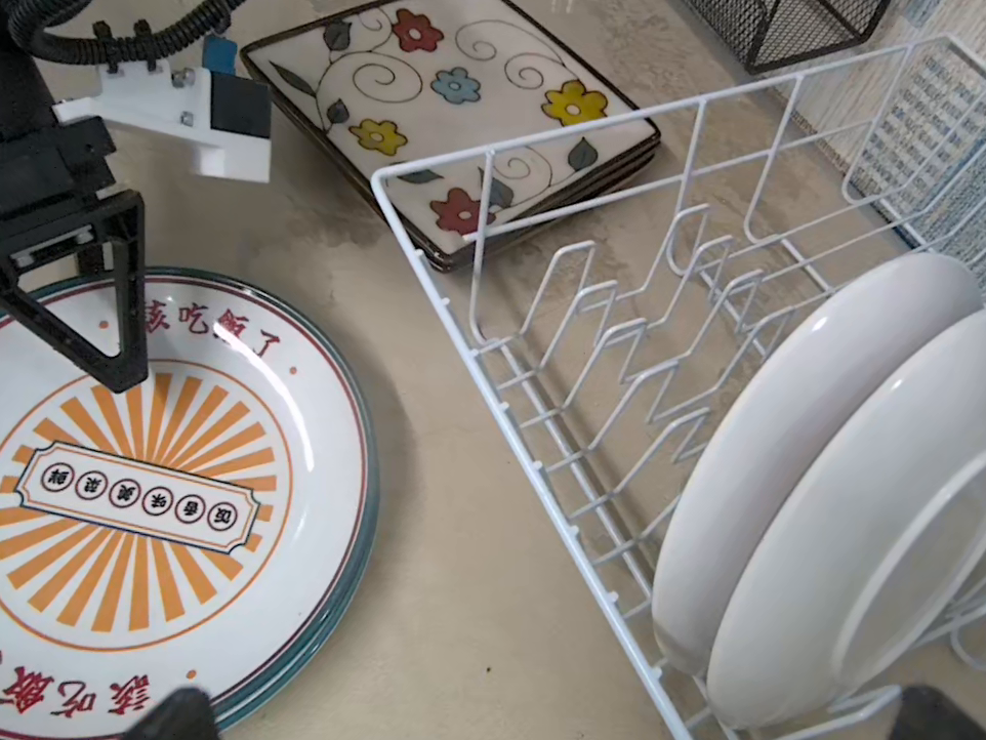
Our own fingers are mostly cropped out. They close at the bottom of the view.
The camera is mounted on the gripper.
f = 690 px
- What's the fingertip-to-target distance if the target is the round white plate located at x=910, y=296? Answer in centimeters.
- 20.7 cm
